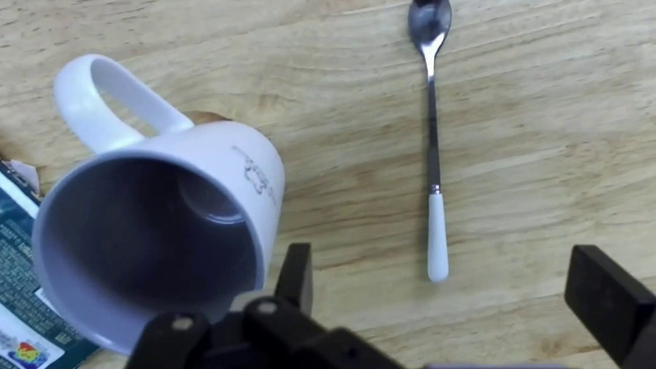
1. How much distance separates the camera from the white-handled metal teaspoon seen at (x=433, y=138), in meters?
0.286
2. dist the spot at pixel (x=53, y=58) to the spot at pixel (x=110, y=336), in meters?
0.178
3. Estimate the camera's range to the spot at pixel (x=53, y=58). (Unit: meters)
0.286
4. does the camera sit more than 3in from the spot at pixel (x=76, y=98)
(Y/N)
Y.
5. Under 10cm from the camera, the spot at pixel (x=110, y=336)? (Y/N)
N.
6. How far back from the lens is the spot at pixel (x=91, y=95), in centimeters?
18.7
